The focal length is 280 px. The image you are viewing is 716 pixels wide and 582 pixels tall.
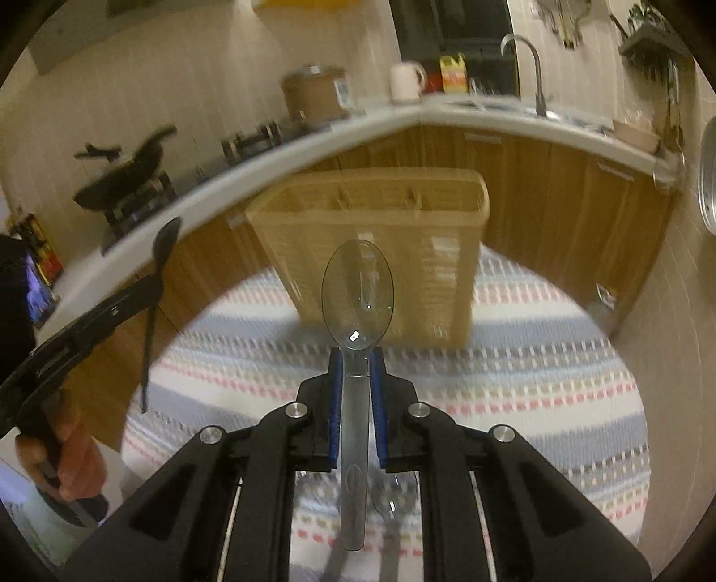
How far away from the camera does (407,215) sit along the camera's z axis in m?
0.164

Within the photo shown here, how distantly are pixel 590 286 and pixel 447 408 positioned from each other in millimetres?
1062

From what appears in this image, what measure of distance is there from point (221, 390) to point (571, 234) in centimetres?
112.3

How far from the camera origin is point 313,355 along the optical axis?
28.4cm

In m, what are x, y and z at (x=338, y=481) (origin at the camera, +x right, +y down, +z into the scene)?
(-0.016, 0.155, 0.187)

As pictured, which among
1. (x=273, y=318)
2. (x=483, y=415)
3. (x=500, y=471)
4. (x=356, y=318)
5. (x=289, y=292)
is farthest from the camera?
(x=273, y=318)

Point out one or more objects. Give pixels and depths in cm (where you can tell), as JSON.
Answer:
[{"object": "basket run wooden cabinets", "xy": [560, 188], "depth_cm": 71.3}, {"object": "slatted beige utensil basket", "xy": [381, 233], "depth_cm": 17.7}, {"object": "black spoon", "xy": [164, 244], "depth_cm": 15.4}, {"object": "clear plastic spoon", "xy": [358, 293]}]

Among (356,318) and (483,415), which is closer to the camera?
(356,318)

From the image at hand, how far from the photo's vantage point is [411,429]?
3.00 inches

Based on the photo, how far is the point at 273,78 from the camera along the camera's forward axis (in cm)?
95.0

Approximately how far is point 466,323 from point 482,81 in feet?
5.117

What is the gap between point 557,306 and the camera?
0.833ft

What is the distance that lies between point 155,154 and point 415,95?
125.4 cm

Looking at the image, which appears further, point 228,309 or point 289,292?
point 228,309

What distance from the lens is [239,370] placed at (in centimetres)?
28.5

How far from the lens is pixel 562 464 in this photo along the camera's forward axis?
0.478 feet

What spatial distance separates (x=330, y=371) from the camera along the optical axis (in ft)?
0.331

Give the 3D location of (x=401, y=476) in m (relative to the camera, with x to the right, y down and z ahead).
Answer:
(0.035, 0.146, 0.181)
